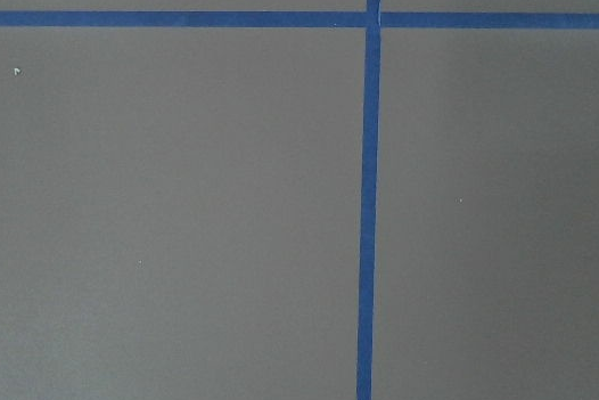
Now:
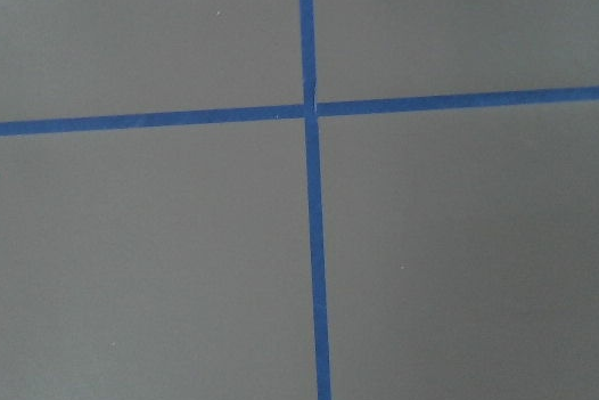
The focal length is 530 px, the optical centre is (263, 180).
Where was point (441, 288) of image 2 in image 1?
[498, 225]
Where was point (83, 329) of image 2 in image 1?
[107, 246]
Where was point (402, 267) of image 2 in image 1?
[458, 199]
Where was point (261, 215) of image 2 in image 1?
[309, 134]
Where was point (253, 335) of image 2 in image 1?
[291, 263]
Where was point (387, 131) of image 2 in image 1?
[456, 49]
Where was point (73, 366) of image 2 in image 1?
[94, 284]
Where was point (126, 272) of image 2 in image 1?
[158, 187]
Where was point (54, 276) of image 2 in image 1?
[77, 186]
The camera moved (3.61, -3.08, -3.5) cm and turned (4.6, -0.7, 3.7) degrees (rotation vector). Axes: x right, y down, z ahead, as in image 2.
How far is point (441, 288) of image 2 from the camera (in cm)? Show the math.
In image 1: (498, 225)
Lens distortion: small
Corrected for the turn = (498, 225) rotated by (-4.6, 0.7, -3.7) degrees = (512, 253)
Parallax in x = 512 − 441 = 71 px
Pixels from centre = 512 − 263 = 249 px
Depth = (focal length × move right − pixels from centre × move ahead) / parallax = (530 × 3.61 − 249 × (-3.5)) / 71 = (1913.3 − (-871.5)) / 71 = 2784.8 / 71 = 39.2 cm
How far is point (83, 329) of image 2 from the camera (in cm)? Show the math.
In image 1: (107, 246)
Lens distortion: small
Corrected for the turn = (107, 246) rotated by (-4.6, 0.7, -3.7) degrees = (118, 299)
Parallax in x = 118 − 83 = 35 px
Pixels from centre = 118 − 263 = -145 px
Depth = (focal length × move right − pixels from centre × move ahead) / parallax = (530 × 3.61 − (-145) × (-3.5)) / 35 = (1913.3 − 507.5) / 35 = 1405.8 / 35 = 40.2 cm
